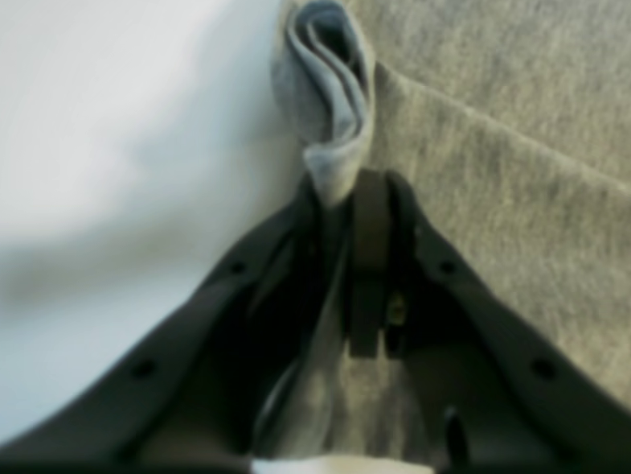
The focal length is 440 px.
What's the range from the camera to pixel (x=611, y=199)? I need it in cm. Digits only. 14.4
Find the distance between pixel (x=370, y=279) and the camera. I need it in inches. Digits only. 3.8
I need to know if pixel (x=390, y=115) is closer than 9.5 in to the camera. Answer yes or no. yes
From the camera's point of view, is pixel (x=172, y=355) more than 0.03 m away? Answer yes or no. yes
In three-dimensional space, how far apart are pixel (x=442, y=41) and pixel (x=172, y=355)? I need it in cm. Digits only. 13.5
